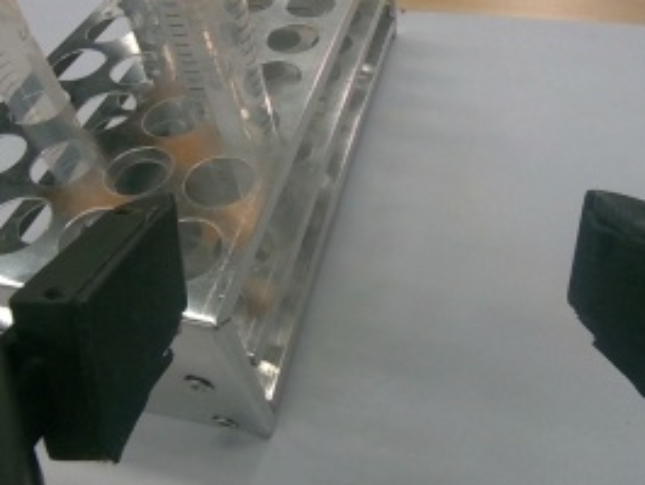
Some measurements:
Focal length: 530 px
Calculate the distance from the metal rack at (227, 166) to the orange-capped tubes at (8, 57).
7.0 cm
Calculate the distance from the spot at pixel (585, 108) to the spot at pixel (570, 381).
15.0 cm
Calculate the distance from the spot at pixel (451, 213) to the spot at pixel (422, 76).
10.0 cm
Calculate the distance from the spot at pixel (573, 376) to the spot at pixel (161, 286).
14.6 cm
